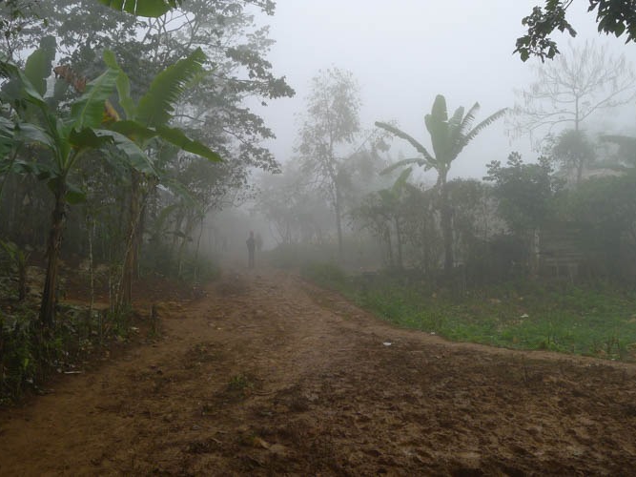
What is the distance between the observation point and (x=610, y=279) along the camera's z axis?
12.0 m

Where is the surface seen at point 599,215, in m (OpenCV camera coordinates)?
(8.50, -0.71, 12.67)

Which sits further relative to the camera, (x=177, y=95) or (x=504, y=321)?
(x=504, y=321)

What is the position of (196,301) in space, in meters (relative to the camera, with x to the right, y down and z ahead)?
(-2.71, 1.42, 9.21)

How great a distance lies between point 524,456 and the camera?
109 inches

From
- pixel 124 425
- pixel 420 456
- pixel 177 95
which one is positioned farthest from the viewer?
pixel 177 95

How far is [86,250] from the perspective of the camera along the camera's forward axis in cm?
988

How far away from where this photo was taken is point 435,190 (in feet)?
45.5

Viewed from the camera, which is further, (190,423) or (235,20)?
(235,20)

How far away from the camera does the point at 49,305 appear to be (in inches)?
182

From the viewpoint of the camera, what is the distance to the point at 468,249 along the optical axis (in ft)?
42.9

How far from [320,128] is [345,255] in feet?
22.3

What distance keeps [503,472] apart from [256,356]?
337 centimetres

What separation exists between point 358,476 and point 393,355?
280 centimetres

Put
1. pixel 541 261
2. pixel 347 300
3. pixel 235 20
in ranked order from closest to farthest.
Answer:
pixel 347 300, pixel 541 261, pixel 235 20

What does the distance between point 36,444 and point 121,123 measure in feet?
10.9

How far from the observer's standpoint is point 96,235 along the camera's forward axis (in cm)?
1045

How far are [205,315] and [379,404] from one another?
4955mm

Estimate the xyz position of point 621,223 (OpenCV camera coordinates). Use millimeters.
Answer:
(8965, -437, 12410)

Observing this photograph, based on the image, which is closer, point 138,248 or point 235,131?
point 138,248

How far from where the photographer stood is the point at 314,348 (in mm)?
5726

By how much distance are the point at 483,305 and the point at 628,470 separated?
26.3 feet

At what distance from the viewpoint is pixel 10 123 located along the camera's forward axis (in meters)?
4.20
